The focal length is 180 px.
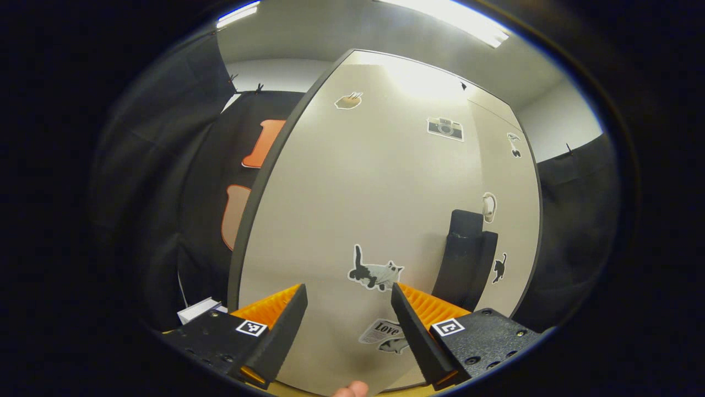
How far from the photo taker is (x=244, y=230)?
0.603 feet

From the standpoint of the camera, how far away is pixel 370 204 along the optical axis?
0.654ft

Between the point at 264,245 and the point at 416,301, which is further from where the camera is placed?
the point at 264,245

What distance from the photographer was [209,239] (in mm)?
574

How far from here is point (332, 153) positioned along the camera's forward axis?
8.53 inches

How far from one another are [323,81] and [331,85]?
2.3 cm

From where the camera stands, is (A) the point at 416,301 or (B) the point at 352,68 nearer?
(A) the point at 416,301

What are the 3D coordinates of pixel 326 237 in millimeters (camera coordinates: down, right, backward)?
(46, -27, -188)

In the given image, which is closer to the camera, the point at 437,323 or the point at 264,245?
the point at 437,323

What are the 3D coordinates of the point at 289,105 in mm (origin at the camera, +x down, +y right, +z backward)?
(-564, -321, -752)

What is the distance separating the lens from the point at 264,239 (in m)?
0.186

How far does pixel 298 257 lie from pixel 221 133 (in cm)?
88.0

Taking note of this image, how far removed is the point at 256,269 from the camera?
6.87 inches

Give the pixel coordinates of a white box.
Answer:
[195,311]

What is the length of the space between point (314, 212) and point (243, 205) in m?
0.562

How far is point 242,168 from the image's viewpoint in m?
0.640

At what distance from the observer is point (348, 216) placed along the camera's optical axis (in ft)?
0.640

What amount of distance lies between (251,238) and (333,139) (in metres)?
0.179
